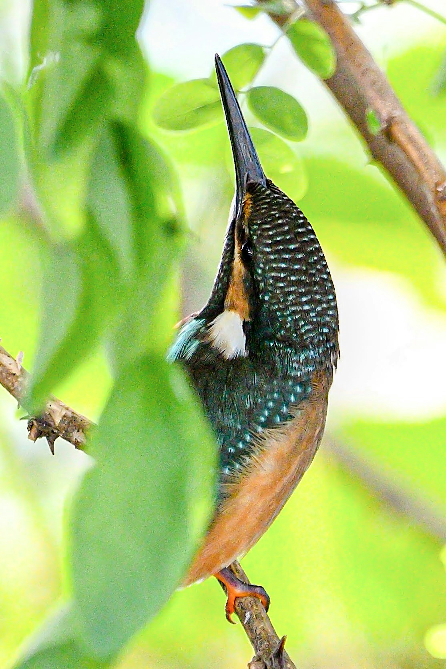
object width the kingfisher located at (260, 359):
44 mm
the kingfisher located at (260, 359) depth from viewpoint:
286 mm
